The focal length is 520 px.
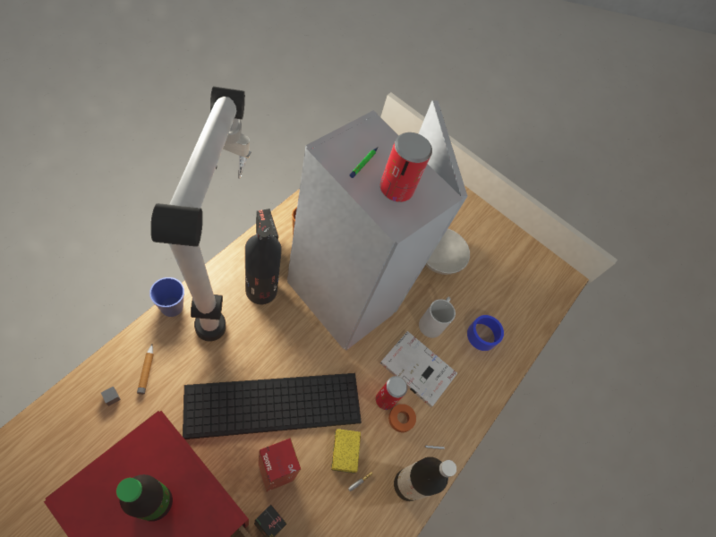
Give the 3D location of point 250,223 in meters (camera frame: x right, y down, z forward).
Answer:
(-0.497, -0.208, 2.385)

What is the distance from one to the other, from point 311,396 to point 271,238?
0.422 meters

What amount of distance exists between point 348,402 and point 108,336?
46.48 inches

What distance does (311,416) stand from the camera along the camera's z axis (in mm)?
1295

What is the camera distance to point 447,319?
1.452 m

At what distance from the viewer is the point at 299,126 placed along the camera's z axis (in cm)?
271.5

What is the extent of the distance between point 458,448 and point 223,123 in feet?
3.192

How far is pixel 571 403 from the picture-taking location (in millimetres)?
2252

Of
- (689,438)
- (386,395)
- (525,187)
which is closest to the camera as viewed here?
(386,395)

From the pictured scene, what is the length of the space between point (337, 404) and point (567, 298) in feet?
2.671

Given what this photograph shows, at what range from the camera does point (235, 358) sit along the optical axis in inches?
53.02

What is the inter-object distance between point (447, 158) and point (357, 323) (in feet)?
1.465

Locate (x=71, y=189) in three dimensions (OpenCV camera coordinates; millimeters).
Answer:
(-1275, -352, 2300)

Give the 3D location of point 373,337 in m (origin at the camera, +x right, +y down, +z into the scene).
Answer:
(0.044, 0.194, 1.444)

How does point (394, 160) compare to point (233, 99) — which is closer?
point (394, 160)

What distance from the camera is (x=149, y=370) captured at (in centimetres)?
128.3

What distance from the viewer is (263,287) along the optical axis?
4.390ft

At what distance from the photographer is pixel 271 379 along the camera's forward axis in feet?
4.348

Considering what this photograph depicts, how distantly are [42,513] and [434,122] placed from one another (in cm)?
118.8

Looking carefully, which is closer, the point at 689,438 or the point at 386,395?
the point at 386,395

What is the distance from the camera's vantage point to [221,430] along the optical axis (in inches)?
48.85

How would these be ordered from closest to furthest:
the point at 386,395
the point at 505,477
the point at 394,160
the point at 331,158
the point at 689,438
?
the point at 394,160, the point at 331,158, the point at 386,395, the point at 505,477, the point at 689,438

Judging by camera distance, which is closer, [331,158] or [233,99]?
[331,158]
